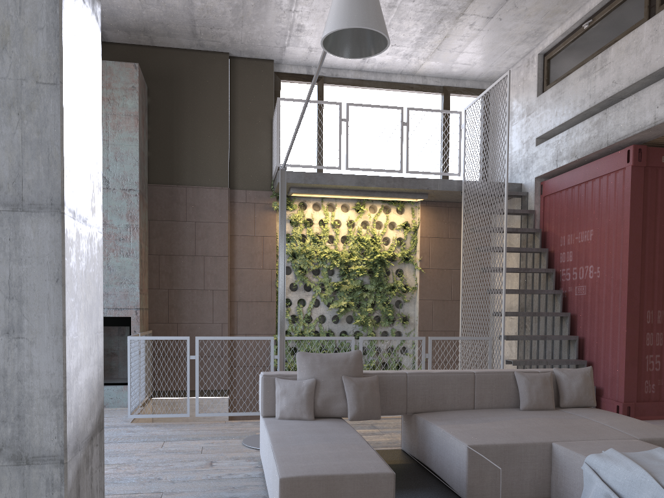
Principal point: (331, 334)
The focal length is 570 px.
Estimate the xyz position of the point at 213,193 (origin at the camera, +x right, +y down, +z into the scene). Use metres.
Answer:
(-1.76, -2.10, 8.45)

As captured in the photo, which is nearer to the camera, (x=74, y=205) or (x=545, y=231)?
(x=74, y=205)

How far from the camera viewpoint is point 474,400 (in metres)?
5.01

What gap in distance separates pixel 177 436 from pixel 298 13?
5480 mm

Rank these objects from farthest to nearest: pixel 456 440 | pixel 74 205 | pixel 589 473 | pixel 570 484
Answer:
1. pixel 456 440
2. pixel 570 484
3. pixel 589 473
4. pixel 74 205

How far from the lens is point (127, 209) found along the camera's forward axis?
7.49m

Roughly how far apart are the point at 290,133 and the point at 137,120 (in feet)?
7.87

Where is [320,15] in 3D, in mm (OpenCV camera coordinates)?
(-155, -4120, 7334)

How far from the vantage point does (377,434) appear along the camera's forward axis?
6079mm

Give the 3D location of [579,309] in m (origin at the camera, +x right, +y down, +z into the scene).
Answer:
(3.18, -0.32, 7.31)

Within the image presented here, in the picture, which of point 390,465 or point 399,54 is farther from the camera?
point 399,54

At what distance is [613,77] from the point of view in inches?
256

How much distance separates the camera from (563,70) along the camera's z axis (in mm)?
7644

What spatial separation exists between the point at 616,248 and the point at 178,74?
21.1 ft

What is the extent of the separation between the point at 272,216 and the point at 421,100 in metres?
3.13

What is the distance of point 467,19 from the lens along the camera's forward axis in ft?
24.3

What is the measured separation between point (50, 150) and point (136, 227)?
6.23 metres

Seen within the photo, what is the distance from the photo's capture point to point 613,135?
6489mm

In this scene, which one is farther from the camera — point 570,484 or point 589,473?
point 570,484

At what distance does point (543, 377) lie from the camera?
5015 millimetres

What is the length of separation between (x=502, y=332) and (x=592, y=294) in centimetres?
122

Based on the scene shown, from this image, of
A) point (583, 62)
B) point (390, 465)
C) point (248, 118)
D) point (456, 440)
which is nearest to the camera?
point (456, 440)

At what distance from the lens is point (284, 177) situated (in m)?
5.56
